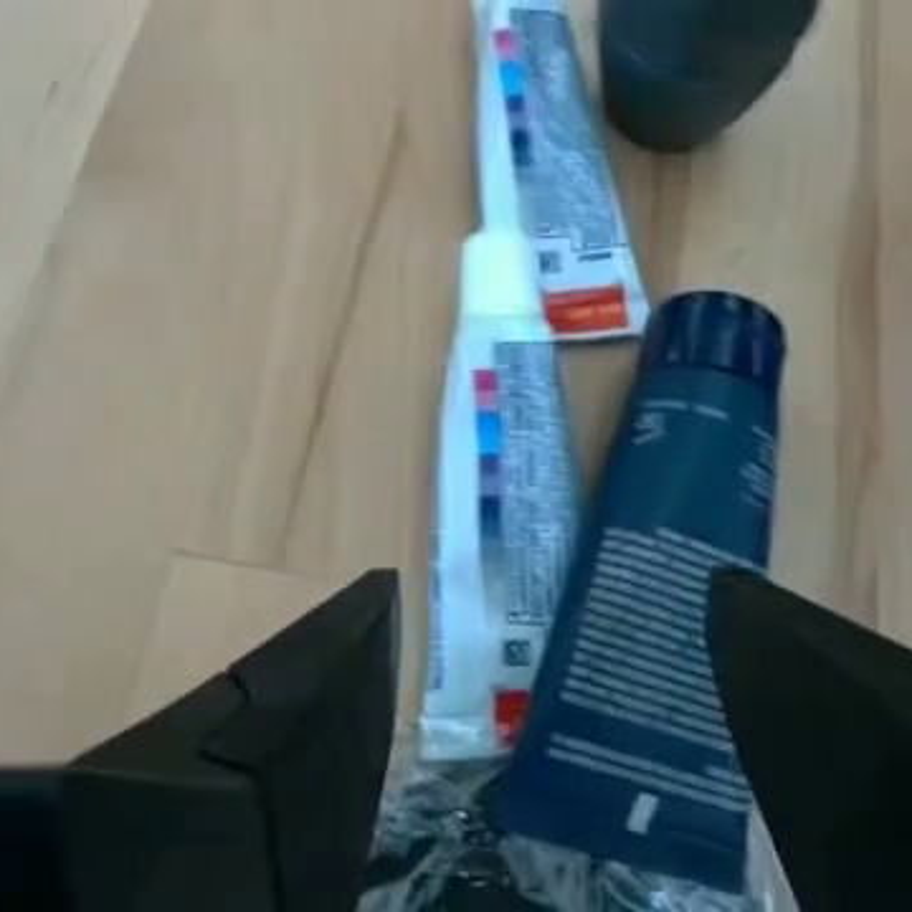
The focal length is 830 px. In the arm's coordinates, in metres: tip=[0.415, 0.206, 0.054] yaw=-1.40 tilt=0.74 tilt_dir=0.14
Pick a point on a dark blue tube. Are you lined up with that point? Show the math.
Dark blue tube: at (659, 609)
Spot straight below the gripper: (528, 646)
Error right in the picture ~ 0.021 m
Error up in the picture ~ 0.004 m
Picture right, in the arm's axes = (cos(yaw), sin(yaw)) = (cos(-1.40), sin(-1.40)) = (0.170, -0.985)
Picture up, in the arm's axes = (-sin(yaw), cos(yaw)) = (0.985, 0.170)
Move = error right * picture right + error up * picture up = 0.021 * (0.170, -0.985) + 0.004 * (0.985, 0.170) = (0.008, -0.020) m
Target = tip + move = (0.415, 0.206) + (0.008, -0.020) = (0.423, 0.186) m
Length of the move = sqrt(0.008**2 + (-0.020)**2) = 0.022 m
Lined up (within 0.02 m)? 0.022 >= 0.02, so no
